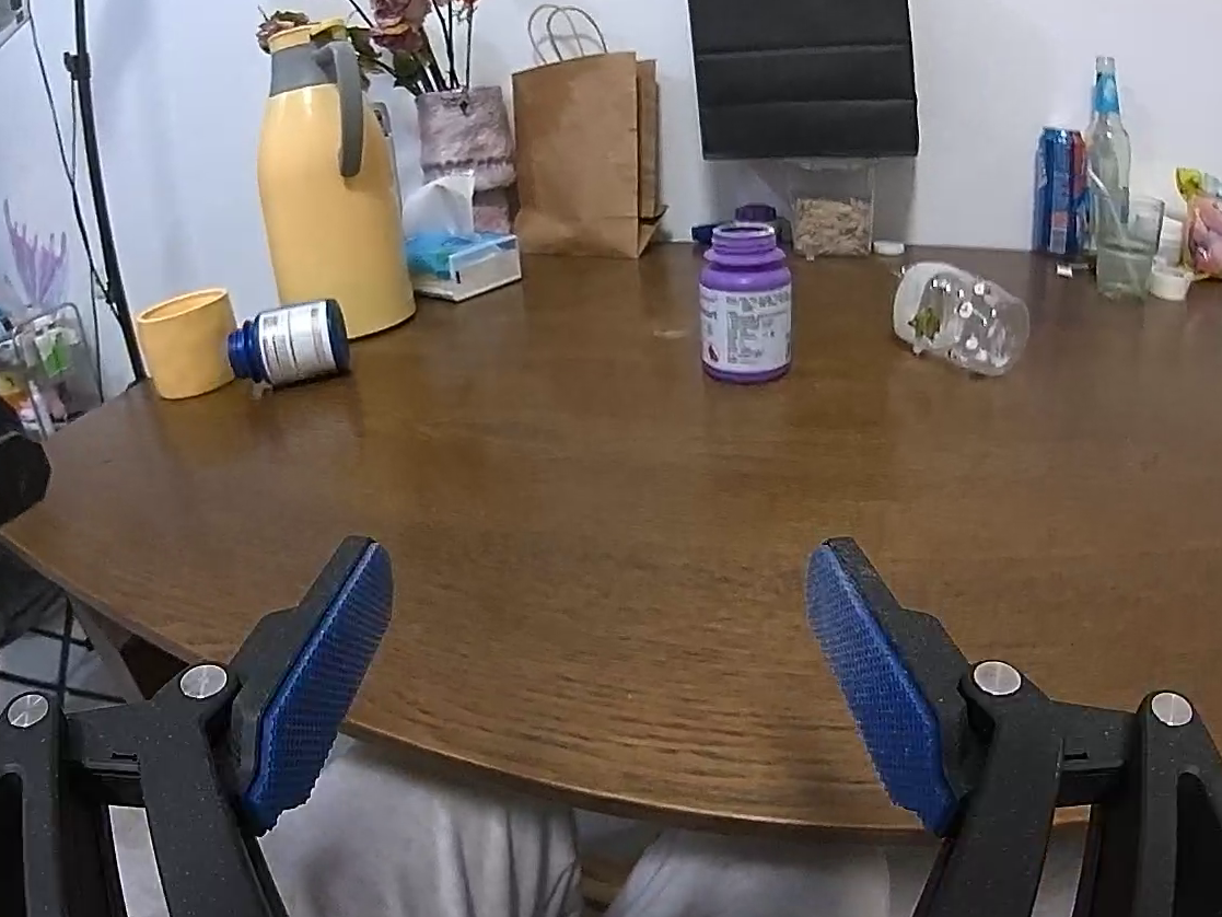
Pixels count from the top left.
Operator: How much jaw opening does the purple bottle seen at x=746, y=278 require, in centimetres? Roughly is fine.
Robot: 6 centimetres
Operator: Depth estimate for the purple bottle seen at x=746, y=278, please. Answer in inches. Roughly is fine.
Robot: 17 inches
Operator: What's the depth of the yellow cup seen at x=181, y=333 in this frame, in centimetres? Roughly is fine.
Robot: 51 centimetres
